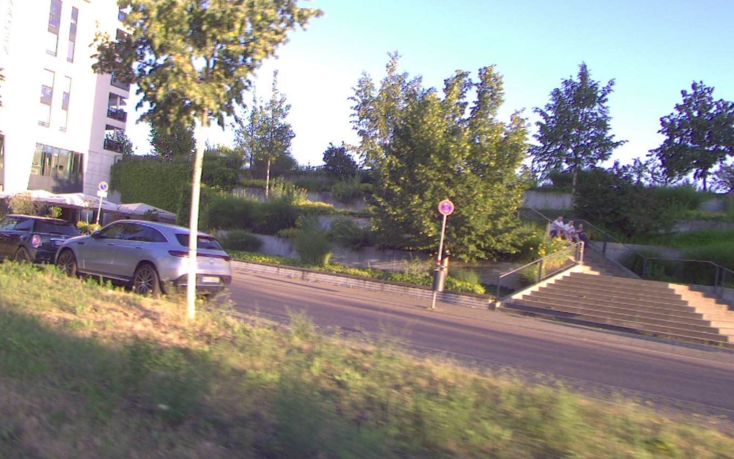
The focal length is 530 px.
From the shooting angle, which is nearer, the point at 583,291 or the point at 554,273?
the point at 583,291

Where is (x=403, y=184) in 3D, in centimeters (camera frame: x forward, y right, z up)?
(1864, 126, 149)

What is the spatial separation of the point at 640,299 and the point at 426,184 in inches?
299

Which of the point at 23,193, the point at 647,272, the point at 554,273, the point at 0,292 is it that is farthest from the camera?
the point at 23,193

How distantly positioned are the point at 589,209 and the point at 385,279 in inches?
400

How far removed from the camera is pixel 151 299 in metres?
9.64

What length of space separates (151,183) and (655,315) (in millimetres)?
40347

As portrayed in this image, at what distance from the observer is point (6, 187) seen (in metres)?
40.6

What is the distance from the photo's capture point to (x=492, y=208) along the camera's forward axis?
16.2 metres

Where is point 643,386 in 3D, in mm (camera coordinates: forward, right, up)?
(8605, 4407, -2418)

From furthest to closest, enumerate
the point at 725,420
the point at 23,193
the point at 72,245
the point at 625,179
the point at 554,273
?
the point at 23,193 → the point at 625,179 → the point at 554,273 → the point at 72,245 → the point at 725,420

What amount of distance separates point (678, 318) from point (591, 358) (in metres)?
6.93

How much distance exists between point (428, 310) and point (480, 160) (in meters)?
7.04

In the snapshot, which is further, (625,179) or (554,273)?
(625,179)

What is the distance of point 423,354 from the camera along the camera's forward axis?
29.2 ft

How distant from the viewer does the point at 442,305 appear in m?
17.6

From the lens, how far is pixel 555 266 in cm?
1959

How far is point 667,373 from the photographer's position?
10089 mm

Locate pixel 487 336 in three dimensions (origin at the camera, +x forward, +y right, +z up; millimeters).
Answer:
(12247, 2771, -2358)

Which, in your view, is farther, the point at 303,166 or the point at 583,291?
the point at 303,166

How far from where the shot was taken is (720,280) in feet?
64.4

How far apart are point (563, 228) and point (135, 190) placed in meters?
37.3

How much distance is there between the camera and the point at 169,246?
35.7 feet
